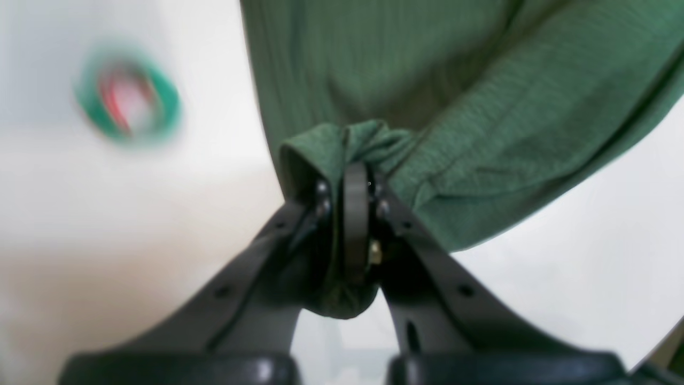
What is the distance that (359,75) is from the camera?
0.658ft

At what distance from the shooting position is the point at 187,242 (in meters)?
0.22

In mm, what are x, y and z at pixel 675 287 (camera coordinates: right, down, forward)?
(271, 76, 234)

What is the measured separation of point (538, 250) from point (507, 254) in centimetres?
2.7

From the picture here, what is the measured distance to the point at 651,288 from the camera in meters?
0.23

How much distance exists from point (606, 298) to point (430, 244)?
10.11 inches

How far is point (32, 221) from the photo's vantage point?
215mm

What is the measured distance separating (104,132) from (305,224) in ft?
0.71

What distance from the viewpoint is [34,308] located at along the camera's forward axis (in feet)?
0.72

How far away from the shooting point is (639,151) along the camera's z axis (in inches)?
9.27

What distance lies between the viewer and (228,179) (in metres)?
0.22

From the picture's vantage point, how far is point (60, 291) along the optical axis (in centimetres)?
21.8

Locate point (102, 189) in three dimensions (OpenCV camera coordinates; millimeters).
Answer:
(-183, -5, 215)

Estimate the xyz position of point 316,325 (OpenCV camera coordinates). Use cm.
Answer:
(-2.4, 10.0, 22.3)

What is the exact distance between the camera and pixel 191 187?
216mm

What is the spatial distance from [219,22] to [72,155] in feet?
0.49

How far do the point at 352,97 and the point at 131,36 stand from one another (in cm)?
16.9

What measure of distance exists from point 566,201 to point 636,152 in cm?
7.3
